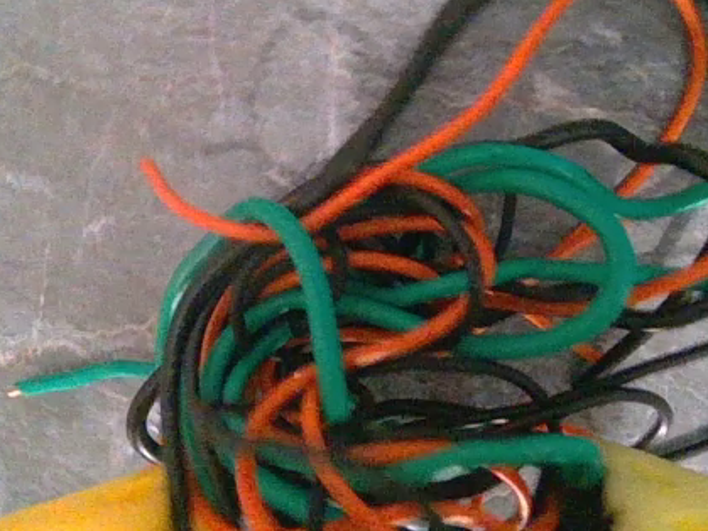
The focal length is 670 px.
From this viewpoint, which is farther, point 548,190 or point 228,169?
point 228,169

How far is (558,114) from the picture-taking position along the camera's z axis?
0.099 meters

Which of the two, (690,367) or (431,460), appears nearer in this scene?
(431,460)

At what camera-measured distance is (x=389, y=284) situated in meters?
0.097

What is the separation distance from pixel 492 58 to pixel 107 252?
71mm

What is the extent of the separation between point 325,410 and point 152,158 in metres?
0.052

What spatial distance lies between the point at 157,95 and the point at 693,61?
0.082 meters

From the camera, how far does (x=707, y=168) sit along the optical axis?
83 mm

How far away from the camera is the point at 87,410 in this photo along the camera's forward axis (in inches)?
4.79

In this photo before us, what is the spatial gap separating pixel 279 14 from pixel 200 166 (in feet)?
0.090

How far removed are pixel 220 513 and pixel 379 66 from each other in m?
0.067

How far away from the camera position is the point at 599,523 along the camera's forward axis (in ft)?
0.253

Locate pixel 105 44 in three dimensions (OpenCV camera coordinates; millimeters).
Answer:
(-40, -35, 105)

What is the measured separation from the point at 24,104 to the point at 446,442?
86 mm

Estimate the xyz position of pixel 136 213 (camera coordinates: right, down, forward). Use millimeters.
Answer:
(-36, -9, 111)

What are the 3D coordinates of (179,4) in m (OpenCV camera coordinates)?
(-0.027, -0.041, 0.102)

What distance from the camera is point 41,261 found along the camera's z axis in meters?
0.116

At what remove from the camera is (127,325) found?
11.7 cm

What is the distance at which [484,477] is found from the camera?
0.088m

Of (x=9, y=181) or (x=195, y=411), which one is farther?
(x=9, y=181)

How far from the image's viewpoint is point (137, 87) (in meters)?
0.106
